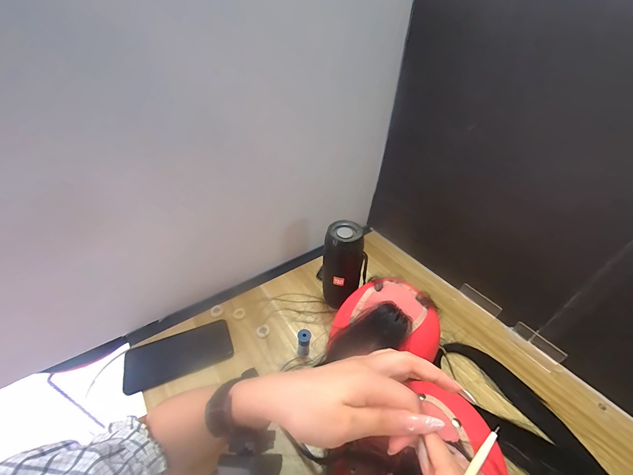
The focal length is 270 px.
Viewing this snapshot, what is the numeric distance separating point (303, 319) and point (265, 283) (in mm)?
120

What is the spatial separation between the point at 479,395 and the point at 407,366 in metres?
0.297

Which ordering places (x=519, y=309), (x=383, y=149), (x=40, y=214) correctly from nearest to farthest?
1. (x=40, y=214)
2. (x=519, y=309)
3. (x=383, y=149)

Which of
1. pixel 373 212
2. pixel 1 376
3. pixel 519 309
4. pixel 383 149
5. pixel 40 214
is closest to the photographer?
pixel 40 214

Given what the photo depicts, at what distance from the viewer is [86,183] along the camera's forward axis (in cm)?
21.1

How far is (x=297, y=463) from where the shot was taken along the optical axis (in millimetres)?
361

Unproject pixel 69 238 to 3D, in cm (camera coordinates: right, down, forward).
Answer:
(-26.2, 0.1, 28.9)

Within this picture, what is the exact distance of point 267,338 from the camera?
1.608ft

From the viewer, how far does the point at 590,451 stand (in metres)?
0.383

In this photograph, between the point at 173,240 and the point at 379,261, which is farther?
the point at 379,261

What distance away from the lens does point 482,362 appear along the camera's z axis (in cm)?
47.9

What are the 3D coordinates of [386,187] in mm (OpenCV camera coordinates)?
(174, -123, 675)

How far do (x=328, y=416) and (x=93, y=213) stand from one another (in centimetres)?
28.2

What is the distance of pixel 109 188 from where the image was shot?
23.7 centimetres

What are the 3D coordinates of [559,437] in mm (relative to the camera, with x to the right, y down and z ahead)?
(351, 288, 392)

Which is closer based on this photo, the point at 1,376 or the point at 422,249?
the point at 1,376

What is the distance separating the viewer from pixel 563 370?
1.541 ft

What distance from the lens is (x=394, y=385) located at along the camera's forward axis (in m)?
0.216

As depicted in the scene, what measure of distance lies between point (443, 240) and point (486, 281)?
11.8 cm

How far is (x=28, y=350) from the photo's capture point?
0.396 metres

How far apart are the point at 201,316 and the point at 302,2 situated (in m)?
0.520

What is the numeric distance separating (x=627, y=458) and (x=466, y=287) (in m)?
0.311

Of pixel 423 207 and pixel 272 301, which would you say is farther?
pixel 423 207
